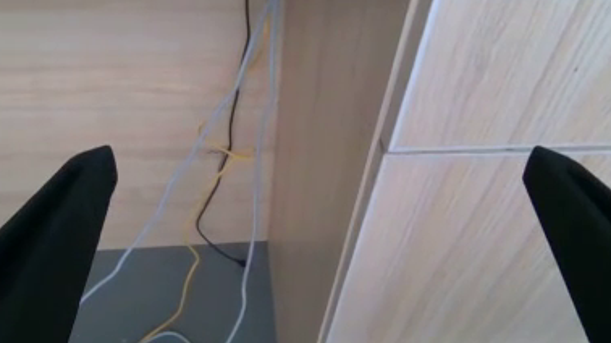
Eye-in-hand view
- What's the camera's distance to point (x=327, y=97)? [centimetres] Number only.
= 52.0
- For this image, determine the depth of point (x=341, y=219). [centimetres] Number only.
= 48.5
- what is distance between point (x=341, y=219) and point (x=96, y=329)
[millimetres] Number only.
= 813
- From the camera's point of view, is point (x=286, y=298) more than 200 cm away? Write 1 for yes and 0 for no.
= 0
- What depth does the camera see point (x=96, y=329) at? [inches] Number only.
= 42.6
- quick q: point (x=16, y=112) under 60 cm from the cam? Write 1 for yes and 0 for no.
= 0
